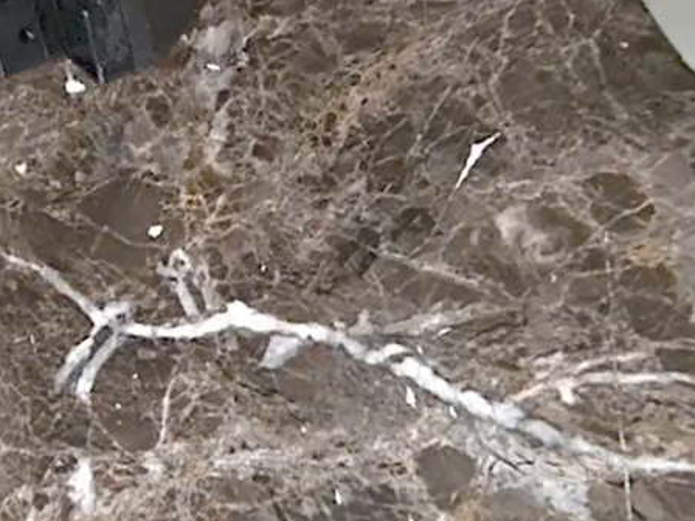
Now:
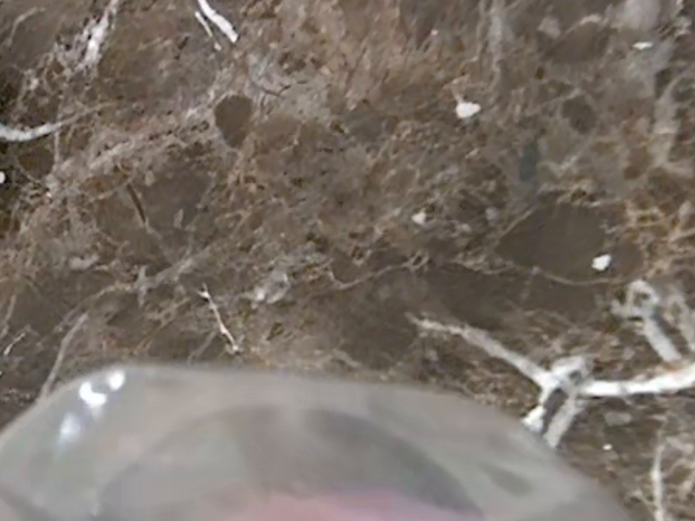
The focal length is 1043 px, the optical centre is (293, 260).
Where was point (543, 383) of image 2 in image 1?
[96, 320]
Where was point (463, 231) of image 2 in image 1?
[54, 186]
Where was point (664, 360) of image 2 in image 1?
[187, 314]
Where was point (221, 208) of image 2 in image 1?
out of view
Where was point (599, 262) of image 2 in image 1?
[153, 230]
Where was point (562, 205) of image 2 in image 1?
[134, 180]
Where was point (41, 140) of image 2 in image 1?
out of view
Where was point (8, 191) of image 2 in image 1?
out of view
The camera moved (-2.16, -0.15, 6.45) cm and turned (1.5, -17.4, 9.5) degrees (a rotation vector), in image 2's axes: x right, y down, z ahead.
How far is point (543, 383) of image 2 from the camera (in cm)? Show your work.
In image 1: (96, 320)
Lens distortion: small, but non-square pixels can throw off triangulation
Depth ≈ 26.9 cm
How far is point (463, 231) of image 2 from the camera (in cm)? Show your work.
In image 1: (54, 186)
Lens distortion: small
Corrected for the turn = (54, 186) rotated by (-1.5, 17.4, -9.5) degrees = (367, 228)
Parallax in x = 367 - 463 = -96 px
Pixels from centre = 367 - 293 = 74 px
Depth = (focal length · move right - pixels from centre · move ahead) / parallax = (1043 · (-2.16) - 74 · 6.45) / (-96) = (-2252.88 - 477.3) / (-96) = -2730.18 / (-96) = 28.4 cm
